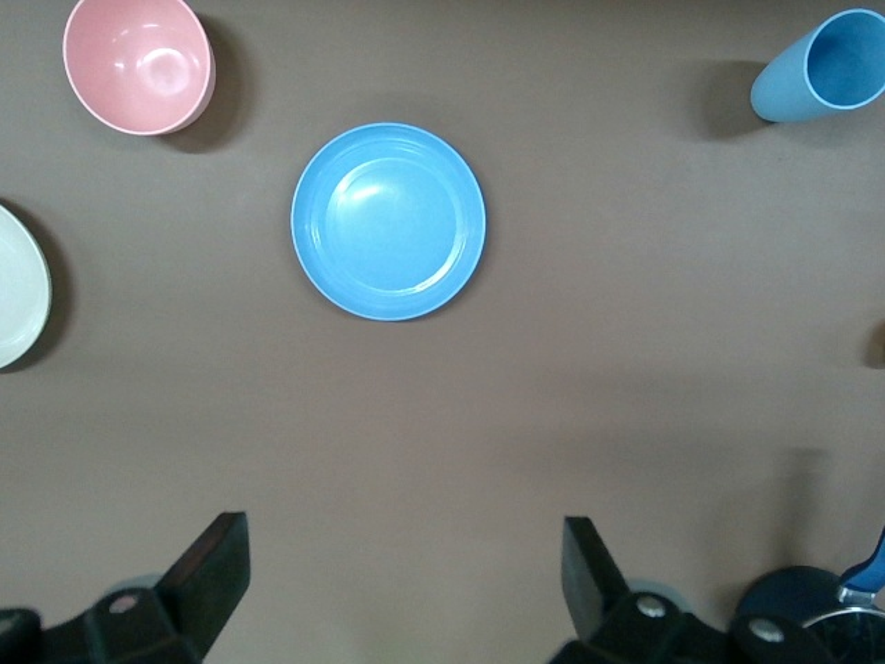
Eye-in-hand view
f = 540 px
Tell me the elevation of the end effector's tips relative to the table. 429mm.
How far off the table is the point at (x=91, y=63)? 39mm.
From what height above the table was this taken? 581mm.
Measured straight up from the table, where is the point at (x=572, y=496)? 0mm.
